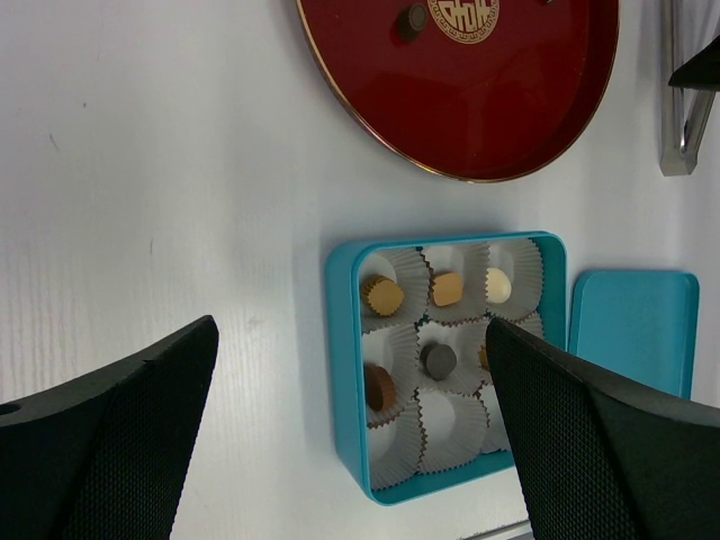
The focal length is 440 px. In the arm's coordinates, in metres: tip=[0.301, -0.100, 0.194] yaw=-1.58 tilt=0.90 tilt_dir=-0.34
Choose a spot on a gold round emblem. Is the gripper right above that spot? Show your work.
Gold round emblem: at (468, 21)
Going straight down, the gripper lands at: (259, 287)
Error right in the picture: about 0.168 m
Error up in the picture: about 0.213 m
Picture right, in the arm's axes = (cos(yaw), sin(yaw)) = (cos(-1.58), sin(-1.58)) = (-0.009, -1.000)
Picture up, in the arm's axes = (-sin(yaw), cos(yaw)) = (1.000, -0.009)
Move = error right * picture right + error up * picture up = 0.168 * (-0.009, -1.000) + 0.213 * (1.000, -0.009) = (0.211, -0.170) m
New position = tip + move = (0.301, -0.100) + (0.211, -0.170) = (0.512, -0.270) m
Distance to move = sqrt(0.211^2 + (-0.170)^2) = 0.271 m
Lined up (within 0.02 m)? 0.271 >= 0.02, so no
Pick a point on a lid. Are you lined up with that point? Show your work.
Lid: at (633, 321)
Going straight down, the gripper lands at: (259, 287)
Error right in the picture: about 0.393 m
Error up in the picture: about -0.049 m
Picture right, in the arm's axes = (cos(yaw), sin(yaw)) = (cos(-1.58), sin(-1.58)) = (-0.009, -1.000)
Picture up, in the arm's axes = (-sin(yaw), cos(yaw)) = (1.000, -0.009)
Move = error right * picture right + error up * picture up = 0.393 * (-0.009, -1.000) + (-0.049) * (1.000, -0.009) = (-0.053, -0.393) m
New position = tip + move = (0.301, -0.100) + (-0.053, -0.393) = (0.248, -0.493) m
Distance to move = sqrt((-0.053)^2 + (-0.393)^2) = 0.397 m
Lined up (within 0.02 m)? 0.397 >= 0.02, so no
